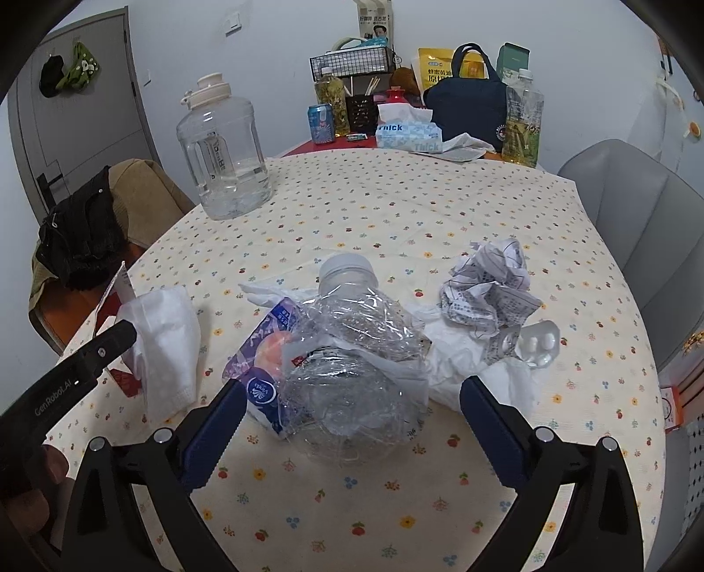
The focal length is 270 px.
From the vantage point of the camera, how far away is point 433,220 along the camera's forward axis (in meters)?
0.293

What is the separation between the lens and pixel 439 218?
0.296 m

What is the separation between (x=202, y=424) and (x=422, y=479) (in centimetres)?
11.5

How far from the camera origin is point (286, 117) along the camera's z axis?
900 mm

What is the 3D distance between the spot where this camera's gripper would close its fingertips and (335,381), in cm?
2.2

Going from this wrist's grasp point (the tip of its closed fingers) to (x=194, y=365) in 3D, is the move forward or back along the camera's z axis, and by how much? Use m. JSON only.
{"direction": "forward", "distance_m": 0.047}

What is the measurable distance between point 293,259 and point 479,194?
27.7 centimetres

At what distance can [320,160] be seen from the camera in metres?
0.512

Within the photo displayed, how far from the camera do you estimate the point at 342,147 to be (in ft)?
1.975

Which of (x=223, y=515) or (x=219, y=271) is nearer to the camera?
(x=223, y=515)

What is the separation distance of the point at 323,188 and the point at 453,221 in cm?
21.0

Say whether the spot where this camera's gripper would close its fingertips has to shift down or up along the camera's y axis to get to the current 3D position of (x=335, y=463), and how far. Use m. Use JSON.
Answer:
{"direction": "down", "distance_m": 0.054}

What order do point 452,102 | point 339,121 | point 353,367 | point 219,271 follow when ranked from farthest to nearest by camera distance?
point 339,121 → point 452,102 → point 219,271 → point 353,367

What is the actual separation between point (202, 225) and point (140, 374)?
0.971ft

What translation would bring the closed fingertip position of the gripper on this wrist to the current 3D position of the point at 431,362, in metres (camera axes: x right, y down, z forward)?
(0.049, 0.001, 0.033)

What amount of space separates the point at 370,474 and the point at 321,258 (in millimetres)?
198

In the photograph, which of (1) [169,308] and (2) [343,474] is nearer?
(2) [343,474]

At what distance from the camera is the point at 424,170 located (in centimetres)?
41.8

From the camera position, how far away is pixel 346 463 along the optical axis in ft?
0.434

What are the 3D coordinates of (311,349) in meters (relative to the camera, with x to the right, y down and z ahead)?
(-0.017, 0.021, 0.116)

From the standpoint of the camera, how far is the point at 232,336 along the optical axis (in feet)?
0.675

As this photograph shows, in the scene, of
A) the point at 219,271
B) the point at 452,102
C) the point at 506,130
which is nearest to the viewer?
the point at 219,271

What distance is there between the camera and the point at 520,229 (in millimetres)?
273

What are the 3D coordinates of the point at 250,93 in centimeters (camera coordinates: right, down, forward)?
(-43.5, -89.2, 84.3)

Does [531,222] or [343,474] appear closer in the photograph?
[343,474]

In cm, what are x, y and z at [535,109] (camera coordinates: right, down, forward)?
(37.5, -39.3, 34.8)

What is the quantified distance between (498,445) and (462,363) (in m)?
0.074
